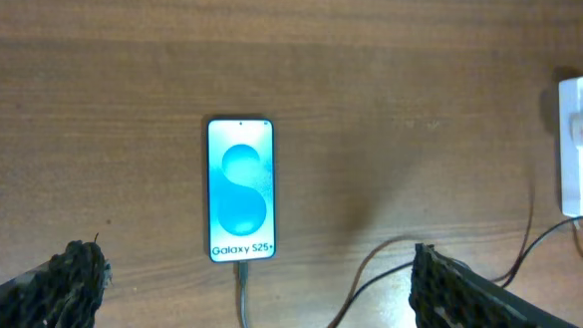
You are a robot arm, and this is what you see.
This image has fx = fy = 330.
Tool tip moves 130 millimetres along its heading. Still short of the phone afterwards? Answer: Yes.
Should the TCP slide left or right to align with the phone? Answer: left
